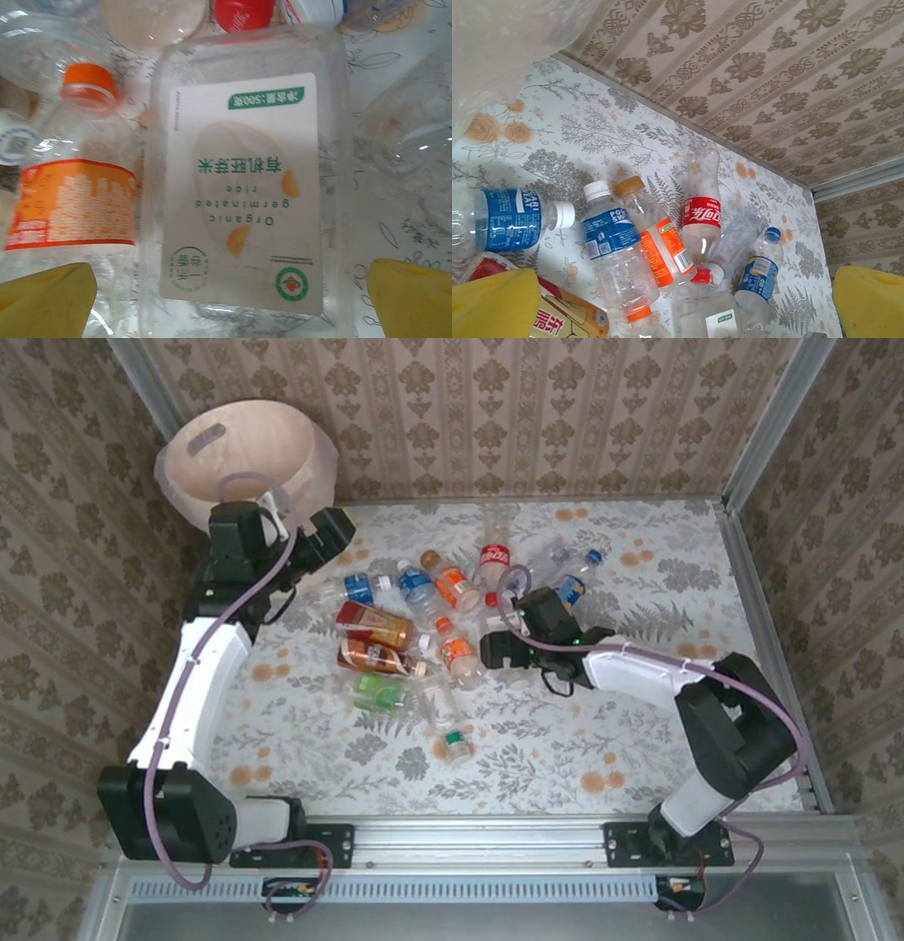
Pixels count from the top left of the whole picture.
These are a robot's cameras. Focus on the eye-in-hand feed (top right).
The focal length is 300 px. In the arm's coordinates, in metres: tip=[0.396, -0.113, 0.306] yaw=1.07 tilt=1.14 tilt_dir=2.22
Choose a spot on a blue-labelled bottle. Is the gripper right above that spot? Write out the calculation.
Blue-labelled bottle: at (612, 249)
Spot straight below the gripper: (486, 324)
Gap right in the picture ~ 0.095 m
Gap up in the picture ~ 0.078 m
Picture right, in the arm's axes = (cos(yaw), sin(yaw)) = (cos(1.07), sin(1.07)) = (0.480, 0.877)
Picture up, in the arm's axes = (-sin(yaw), cos(yaw)) = (-0.877, 0.480)
Move = gap right * picture right + gap up * picture up = 0.095 * (0.480, 0.877) + 0.078 * (-0.877, 0.480) = (-0.023, 0.121) m
Goal = tip + move = (0.396, -0.113) + (-0.023, 0.121) = (0.373, 0.008) m
Distance to move = sqrt((-0.023)**2 + 0.121**2) = 0.123 m
Lined up (within 0.02 m)? 0.123 >= 0.02, so no
